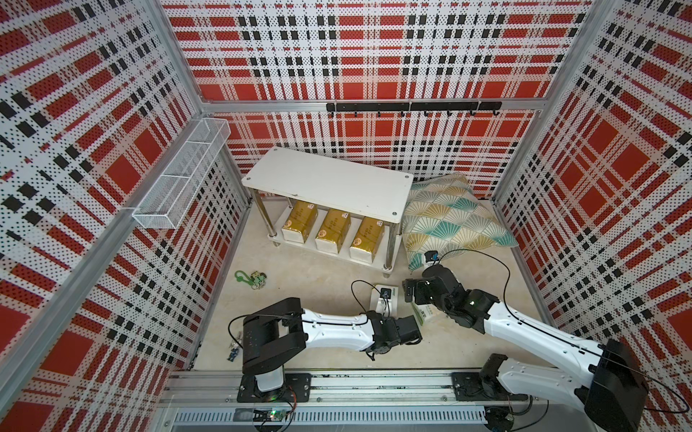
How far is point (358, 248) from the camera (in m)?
0.896
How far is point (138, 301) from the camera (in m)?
0.668
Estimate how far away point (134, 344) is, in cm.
65.9
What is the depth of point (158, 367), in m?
0.733
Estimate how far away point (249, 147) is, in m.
1.076
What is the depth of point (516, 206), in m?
1.141
